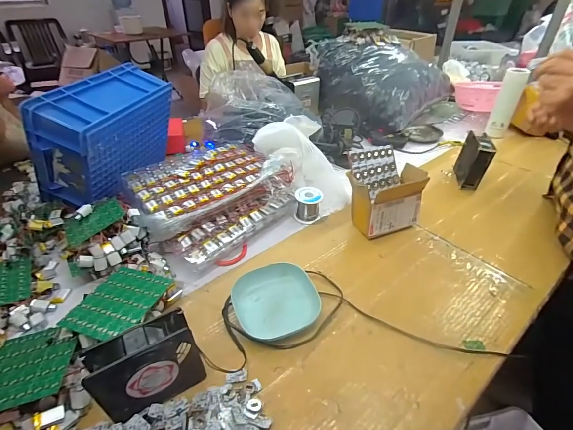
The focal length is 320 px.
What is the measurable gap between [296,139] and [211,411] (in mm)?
574

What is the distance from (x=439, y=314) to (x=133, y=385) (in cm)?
47.3

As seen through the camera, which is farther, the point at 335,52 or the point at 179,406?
the point at 335,52

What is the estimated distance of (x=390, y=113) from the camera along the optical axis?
1096 millimetres

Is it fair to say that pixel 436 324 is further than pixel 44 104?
No

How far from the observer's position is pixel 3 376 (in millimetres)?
407

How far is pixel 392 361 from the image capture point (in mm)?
463

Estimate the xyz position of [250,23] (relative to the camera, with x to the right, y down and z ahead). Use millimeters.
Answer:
(-167, -877, 1461)

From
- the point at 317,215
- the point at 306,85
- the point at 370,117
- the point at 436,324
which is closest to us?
the point at 436,324

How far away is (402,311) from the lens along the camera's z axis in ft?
1.806

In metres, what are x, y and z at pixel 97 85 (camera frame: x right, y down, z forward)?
(-0.436, -0.299, 0.732)

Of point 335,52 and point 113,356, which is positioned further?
point 335,52

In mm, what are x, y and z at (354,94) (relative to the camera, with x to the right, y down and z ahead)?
(254, -447, 1182)

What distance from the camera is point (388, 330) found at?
511 millimetres

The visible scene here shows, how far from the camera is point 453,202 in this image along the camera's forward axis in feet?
2.763

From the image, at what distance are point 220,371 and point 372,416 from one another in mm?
208

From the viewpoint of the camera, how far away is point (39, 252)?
650 mm

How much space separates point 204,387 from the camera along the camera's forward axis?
1.438 ft

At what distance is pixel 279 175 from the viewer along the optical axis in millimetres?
733

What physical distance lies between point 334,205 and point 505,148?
713mm

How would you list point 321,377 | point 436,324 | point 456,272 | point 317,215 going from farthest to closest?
1. point 317,215
2. point 456,272
3. point 436,324
4. point 321,377

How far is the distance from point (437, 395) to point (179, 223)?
1.632 ft

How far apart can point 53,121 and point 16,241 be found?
9.74 inches
